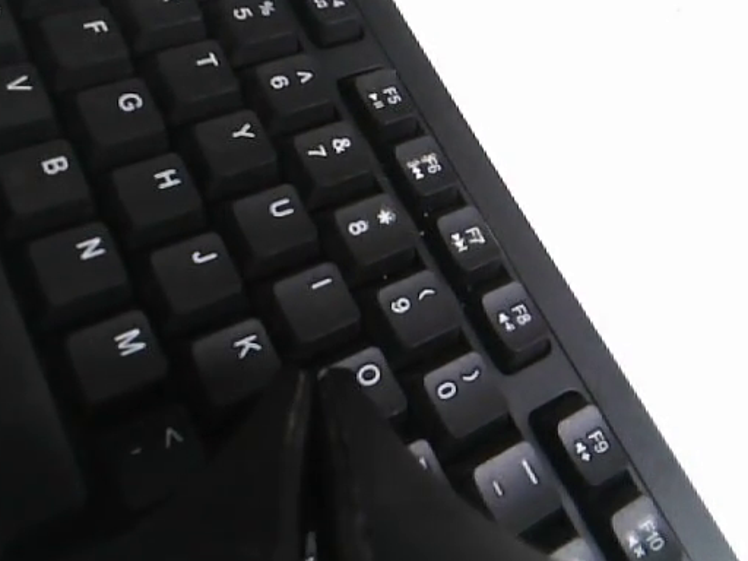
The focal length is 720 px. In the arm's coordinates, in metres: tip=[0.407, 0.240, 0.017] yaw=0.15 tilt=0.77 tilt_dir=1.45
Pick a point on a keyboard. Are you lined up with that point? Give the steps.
Keyboard: pixel (161, 170)
Going straight down, the gripper lands at: (297, 466)
Offset right in the picture ≈ -0.029 m
Offset up in the picture ≈ 0.056 m
Picture right, in the arm's axes = (cos(yaw), sin(yaw)) = (cos(0.15), sin(0.15)) = (0.989, 0.149)
Picture up, in the arm's axes = (-sin(yaw), cos(yaw)) = (-0.149, 0.989)
Move = offset right · picture right + offset up · picture up = -0.029 · (0.989, 0.149) + 0.056 · (-0.149, 0.989) = (-0.037, 0.051) m
New position = tip + move = (0.407, 0.240) + (-0.037, 0.051) = (0.370, 0.291) m
Length of the move = √((-0.037)² + 0.051²) = 0.063 m
Lined up (within 0.02 m)? 0.063 ≥ 0.02, so no
